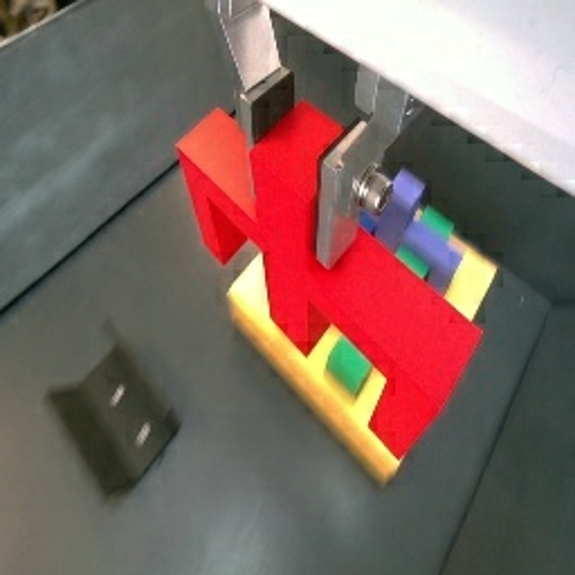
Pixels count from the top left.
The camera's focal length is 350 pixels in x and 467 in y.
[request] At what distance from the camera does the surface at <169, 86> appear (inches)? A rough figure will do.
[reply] Around 22 in
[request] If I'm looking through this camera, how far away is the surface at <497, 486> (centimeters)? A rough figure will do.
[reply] Around 35 cm
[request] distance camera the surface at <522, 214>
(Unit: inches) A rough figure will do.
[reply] Around 17 in
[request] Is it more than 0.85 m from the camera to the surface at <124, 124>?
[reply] No
